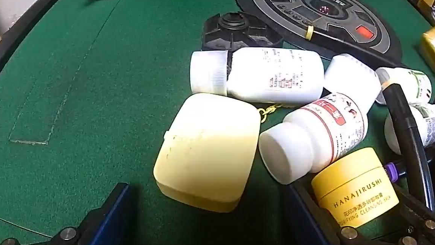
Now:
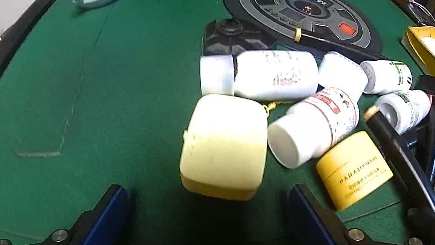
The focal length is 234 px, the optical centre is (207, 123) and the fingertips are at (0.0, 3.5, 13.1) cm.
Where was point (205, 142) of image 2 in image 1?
[185, 145]
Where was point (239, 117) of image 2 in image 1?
[227, 120]
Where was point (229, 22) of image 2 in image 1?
[233, 16]
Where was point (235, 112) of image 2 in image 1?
[223, 113]
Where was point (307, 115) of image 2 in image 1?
[305, 124]
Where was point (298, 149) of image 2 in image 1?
[290, 162]
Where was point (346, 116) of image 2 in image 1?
[351, 127]
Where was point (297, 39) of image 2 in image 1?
[308, 38]
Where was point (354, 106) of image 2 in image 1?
[363, 117]
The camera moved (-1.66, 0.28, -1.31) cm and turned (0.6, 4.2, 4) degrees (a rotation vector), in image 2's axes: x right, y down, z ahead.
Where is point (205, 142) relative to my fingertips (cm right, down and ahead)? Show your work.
Same point in image 1: (185, 145)
Lens distortion: small
Corrected for the turn = (185, 145) rotated by (-0.6, -4.2, -4) degrees = (169, 150)
Disparity in x = 169 - 205 = -36 px
Pixels from centre = 169 - 207 = -38 px
Depth = (focal length * move right - pixels from centre * move ahead) / disparity = (234 * (-1.66) - (-38) * (-1.31)) / (-36) = (-388.44 - 49.78) / (-36) = -438.22 / (-36) = 12.2 cm
Right of the camera = (x - centre x) * depth / focal length = (205 - 207) * 12.2 / 234 = -0.1 cm
Down from the camera = (y - centre y) * depth / focal length = (142 - 123) * 12.2 / 234 = 1.0 cm
Offset = (right, down, depth) - fingertips = (-0.1, 1.0, 12.2) - (0.0, 3.5, 13.1) = (-0.1, -2.5, -0.9) cm
Between the fingers? no
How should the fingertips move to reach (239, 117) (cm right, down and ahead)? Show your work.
Same point in image 1: (227, 120)
Lens distortion: small
Corrected for the turn = (227, 120) rotated by (-0.6, -4.2, -4) degrees = (210, 122)
Disparity in x = 210 - 239 = -29 px
Pixels from centre = 210 - 207 = 3 px
Depth = (focal length * move right - pixels from centre * move ahead) / disparity = (234 * (-1.66) - 3 * (-1.31)) / (-29) = (-388.44 - (-3.93)) / (-29) = -384.51 / (-29) = 13.3 cm
Right of the camera = (x - centre x) * depth / focal length = (239 - 207) * 13.3 / 234 = 1.8 cm
Down from the camera = (y - centre y) * depth / focal length = (117 - 123) * 13.3 / 234 = -0.3 cm
Offset = (right, down, depth) - fingertips = (1.8, -0.3, 13.3) - (0.0, 3.5, 13.1) = (1.8, -3.8, 0.2) cm
Between the fingers? no
